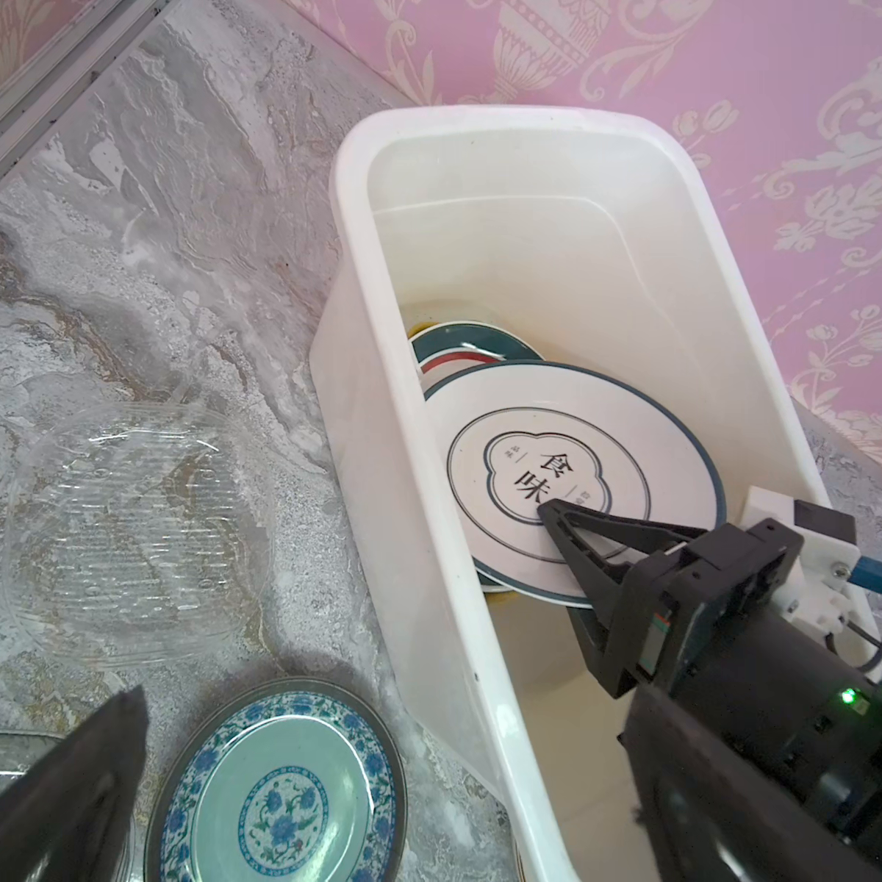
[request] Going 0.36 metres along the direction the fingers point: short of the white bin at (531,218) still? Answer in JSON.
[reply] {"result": false}
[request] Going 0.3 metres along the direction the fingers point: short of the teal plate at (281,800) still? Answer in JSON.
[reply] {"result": false}
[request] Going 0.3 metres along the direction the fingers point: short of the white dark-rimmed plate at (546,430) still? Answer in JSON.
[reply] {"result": false}
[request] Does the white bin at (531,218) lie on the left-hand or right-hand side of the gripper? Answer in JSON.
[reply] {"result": "right"}
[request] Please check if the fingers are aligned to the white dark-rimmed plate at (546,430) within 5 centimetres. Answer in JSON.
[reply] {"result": false}
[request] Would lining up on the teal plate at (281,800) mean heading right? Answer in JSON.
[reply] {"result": false}
